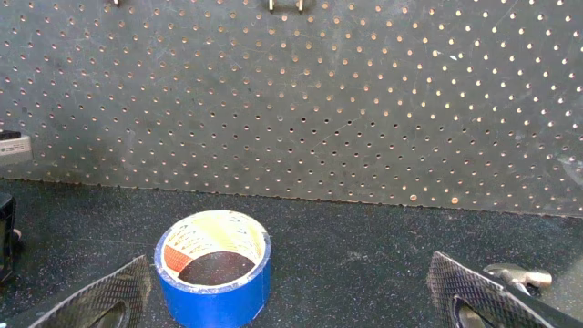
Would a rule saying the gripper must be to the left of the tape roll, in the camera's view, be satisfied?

no

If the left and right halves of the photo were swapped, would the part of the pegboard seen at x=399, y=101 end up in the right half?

no

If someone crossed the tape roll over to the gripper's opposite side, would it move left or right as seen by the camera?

right

